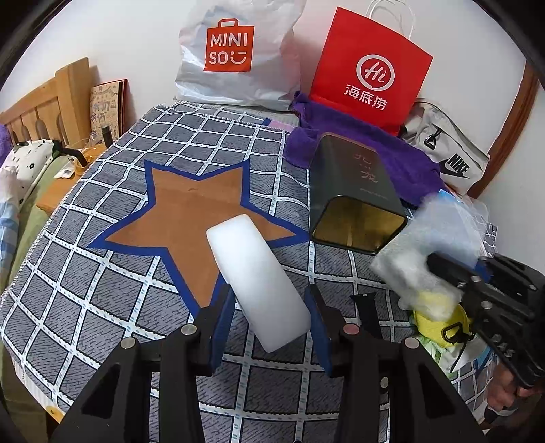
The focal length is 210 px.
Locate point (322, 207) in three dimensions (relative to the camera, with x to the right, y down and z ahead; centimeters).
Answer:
(4.4, -2.5, 16.8)

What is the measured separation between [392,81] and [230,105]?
34.4 centimetres

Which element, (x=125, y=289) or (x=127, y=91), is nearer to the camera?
(x=125, y=289)

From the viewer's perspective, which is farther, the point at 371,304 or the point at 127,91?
the point at 127,91

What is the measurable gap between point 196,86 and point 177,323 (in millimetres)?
405

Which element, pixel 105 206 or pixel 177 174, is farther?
pixel 177 174

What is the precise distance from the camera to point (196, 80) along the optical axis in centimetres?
29.8

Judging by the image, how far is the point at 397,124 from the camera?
362mm

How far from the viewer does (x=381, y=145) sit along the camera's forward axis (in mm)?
380

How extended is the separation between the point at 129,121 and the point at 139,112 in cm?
6.1

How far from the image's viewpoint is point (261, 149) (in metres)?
0.266

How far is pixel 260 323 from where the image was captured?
0.103m

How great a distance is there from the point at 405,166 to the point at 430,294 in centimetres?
33.7

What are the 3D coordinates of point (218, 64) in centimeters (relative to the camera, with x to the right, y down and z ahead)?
(-8.6, -29.3, 26.0)

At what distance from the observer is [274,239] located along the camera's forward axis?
0.612ft

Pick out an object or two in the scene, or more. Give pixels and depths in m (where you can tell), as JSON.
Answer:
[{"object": "dark green tin", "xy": [354, 191], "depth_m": 0.154}, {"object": "white foam block", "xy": [257, 279], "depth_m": 0.107}, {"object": "checked cloth", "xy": [102, 290], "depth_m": 0.120}, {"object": "red paper bag", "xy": [371, 68]}]

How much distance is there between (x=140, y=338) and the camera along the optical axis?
0.112 m

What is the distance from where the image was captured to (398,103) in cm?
32.1
